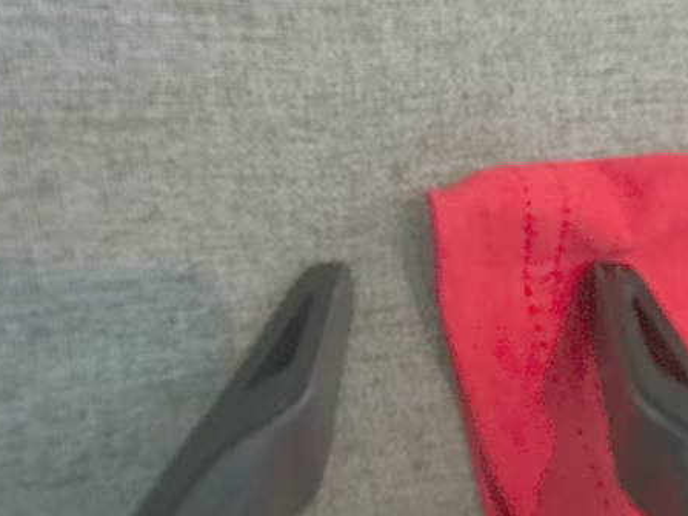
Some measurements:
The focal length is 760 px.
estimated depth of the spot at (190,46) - 3 in.
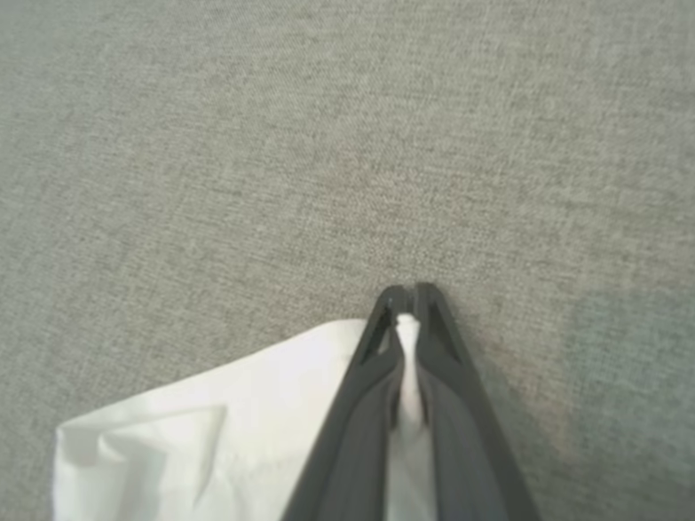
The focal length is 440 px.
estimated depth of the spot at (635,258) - 3 in.
